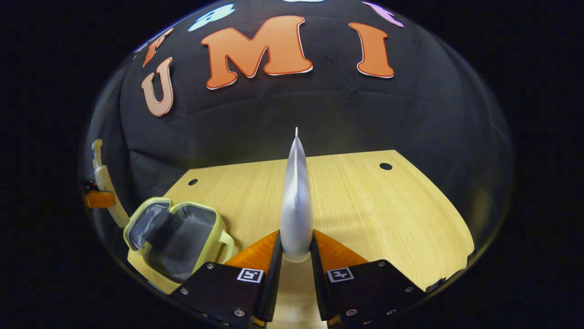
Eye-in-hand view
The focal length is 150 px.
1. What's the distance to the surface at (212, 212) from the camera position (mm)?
321 mm
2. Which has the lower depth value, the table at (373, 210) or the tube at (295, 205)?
The tube
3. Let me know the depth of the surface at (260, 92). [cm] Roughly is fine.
42 cm
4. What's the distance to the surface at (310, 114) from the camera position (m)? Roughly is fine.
0.49 m
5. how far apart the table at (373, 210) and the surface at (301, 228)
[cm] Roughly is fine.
33 cm
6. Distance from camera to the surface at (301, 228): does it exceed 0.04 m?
Yes
